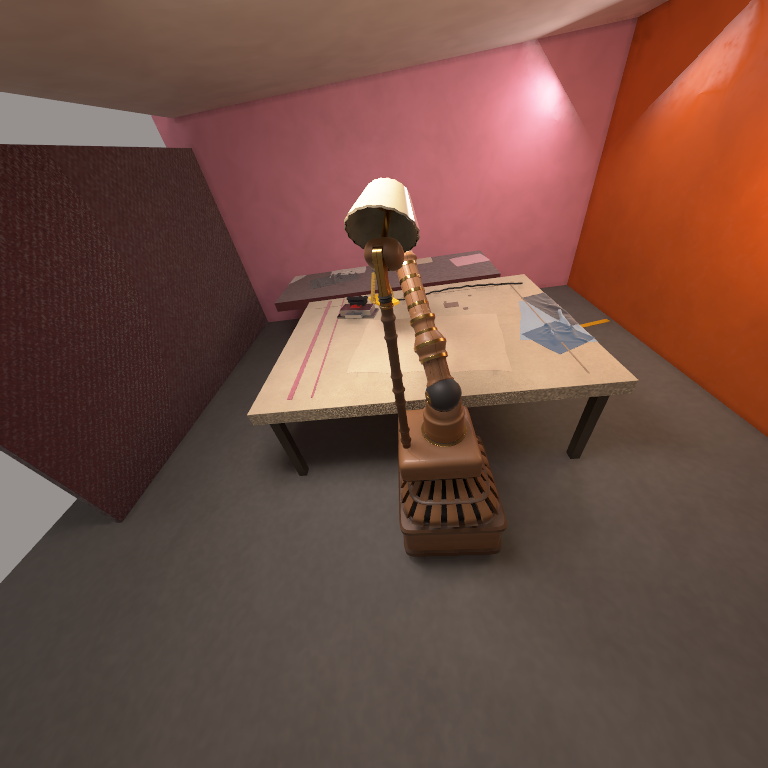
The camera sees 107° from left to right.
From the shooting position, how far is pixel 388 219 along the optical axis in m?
0.796

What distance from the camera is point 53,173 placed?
5.932 feet

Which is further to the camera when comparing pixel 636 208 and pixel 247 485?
pixel 636 208

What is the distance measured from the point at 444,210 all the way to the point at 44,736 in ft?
15.636

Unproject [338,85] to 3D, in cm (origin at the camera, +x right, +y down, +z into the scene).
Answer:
(-44.3, -290.5, 275.0)

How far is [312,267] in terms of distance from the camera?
3847 millimetres

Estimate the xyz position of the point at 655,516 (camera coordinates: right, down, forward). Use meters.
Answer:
(1.502, 0.733, 1.563)

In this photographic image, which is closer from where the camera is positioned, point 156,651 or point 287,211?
point 156,651

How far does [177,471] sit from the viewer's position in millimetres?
2310

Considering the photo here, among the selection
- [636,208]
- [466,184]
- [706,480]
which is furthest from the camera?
[466,184]

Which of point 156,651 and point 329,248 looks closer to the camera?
point 156,651

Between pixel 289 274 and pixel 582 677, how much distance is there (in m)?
4.414

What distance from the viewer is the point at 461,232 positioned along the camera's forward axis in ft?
11.597

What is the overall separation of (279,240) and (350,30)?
89.60 inches

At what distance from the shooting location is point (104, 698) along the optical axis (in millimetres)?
1309

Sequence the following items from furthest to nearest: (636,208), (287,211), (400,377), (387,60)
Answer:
(287,211), (636,208), (387,60), (400,377)

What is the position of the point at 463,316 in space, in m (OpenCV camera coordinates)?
(0.615, -0.522, 2.185)

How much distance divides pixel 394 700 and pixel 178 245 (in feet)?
12.228

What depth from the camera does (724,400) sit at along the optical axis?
2053 mm

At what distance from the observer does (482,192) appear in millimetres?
3268

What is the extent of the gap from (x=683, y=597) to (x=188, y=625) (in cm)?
242.1

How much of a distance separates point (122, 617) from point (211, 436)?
130.7 centimetres

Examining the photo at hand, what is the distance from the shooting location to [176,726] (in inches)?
47.56
